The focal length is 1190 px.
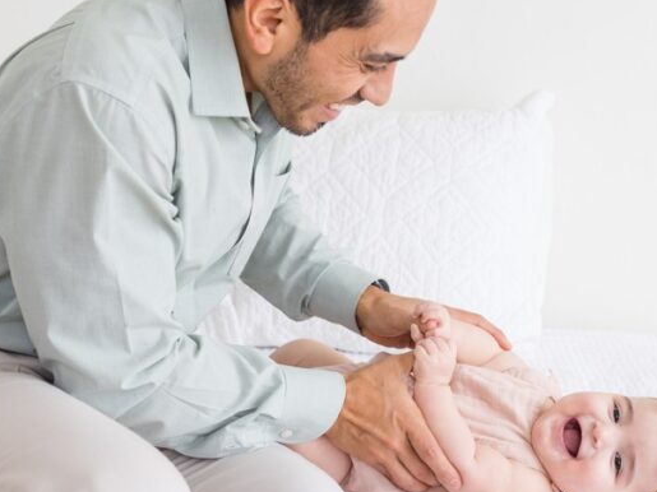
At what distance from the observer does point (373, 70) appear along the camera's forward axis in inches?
51.2

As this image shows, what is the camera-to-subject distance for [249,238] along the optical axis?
147 cm

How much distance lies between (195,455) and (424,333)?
0.36 meters

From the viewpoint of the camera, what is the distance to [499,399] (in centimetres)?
155

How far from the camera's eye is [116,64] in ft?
3.99

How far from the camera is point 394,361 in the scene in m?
1.45

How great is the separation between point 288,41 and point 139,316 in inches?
13.3

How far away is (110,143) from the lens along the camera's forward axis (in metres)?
1.19

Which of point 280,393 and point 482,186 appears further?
point 482,186

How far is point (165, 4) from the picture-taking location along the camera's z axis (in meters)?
1.30

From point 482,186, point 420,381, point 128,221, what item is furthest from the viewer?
point 482,186

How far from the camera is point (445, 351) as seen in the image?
1.46 metres

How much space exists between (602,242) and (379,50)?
3.45ft

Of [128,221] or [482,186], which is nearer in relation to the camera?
[128,221]

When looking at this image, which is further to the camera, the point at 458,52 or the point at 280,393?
the point at 458,52

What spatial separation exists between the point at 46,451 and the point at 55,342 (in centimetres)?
11

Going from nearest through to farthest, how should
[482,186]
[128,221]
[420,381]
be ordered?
[128,221] < [420,381] < [482,186]

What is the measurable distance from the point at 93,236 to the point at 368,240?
0.82 meters

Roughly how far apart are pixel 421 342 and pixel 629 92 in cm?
88

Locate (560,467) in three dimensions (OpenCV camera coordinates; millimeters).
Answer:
(285, 271, 1472)

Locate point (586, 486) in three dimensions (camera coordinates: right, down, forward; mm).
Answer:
(314, 292, 1462)

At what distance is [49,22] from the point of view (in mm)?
2188

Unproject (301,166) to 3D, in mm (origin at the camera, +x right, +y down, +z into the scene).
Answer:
(-44, -132, 1968)
